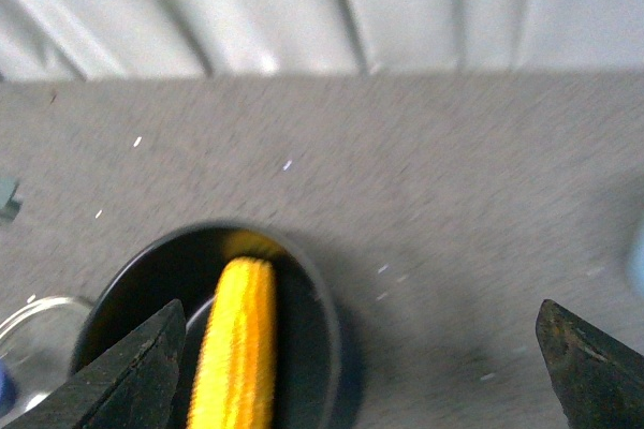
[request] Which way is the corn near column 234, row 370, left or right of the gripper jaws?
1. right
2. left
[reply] 2
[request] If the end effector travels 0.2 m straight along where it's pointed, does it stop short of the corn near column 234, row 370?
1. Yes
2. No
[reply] 2
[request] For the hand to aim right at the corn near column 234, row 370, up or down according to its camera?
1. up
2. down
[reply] 2
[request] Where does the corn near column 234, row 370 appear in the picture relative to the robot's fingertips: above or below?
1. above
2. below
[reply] 2
